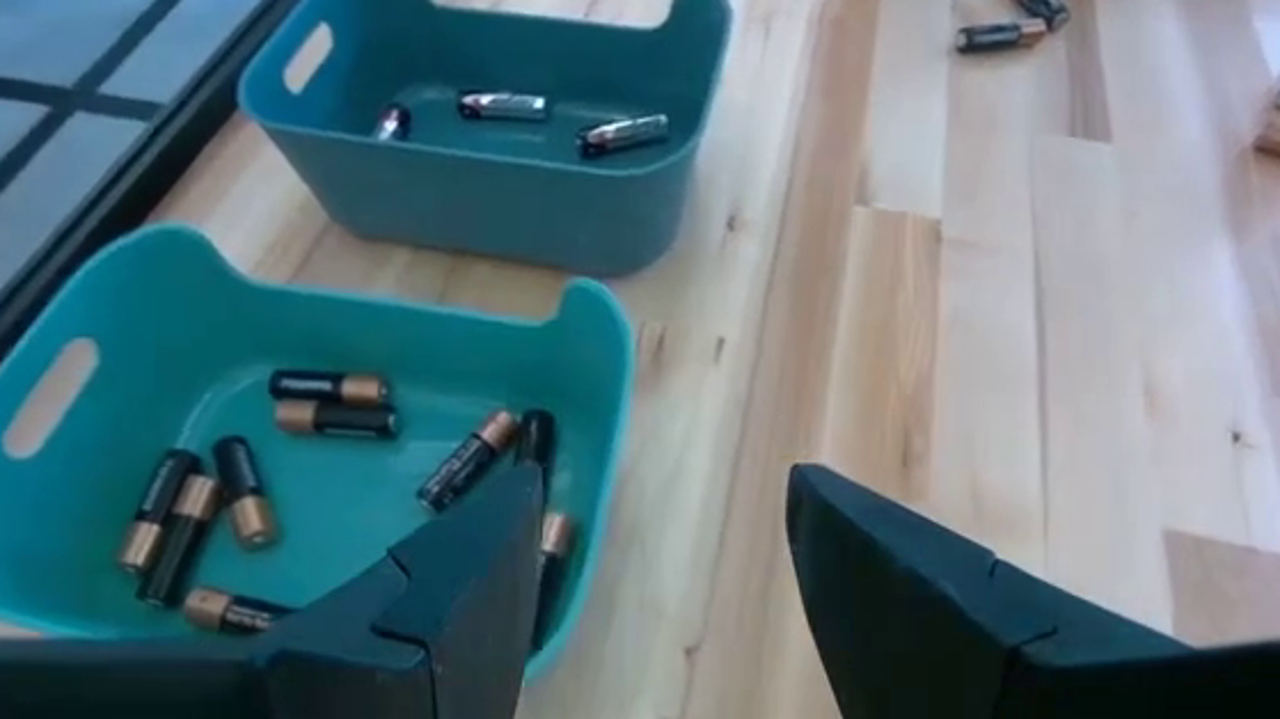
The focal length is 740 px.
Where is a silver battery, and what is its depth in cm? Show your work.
Position in the image: (630, 133)
Edges: (580, 144), (667, 124)
Apparent span = √((667 − 580)² + (144 − 124)²) = 89 px
Physical span ≈ 4.8 cm
Depth = focal length × physical span ÷ apparent span = 740 × 4.8 ÷ 89 = 39.9 cm
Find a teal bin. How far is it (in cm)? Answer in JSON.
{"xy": [488, 191], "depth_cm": 31.3}
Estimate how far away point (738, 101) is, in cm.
43.0
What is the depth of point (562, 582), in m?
0.270
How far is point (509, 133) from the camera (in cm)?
41.5
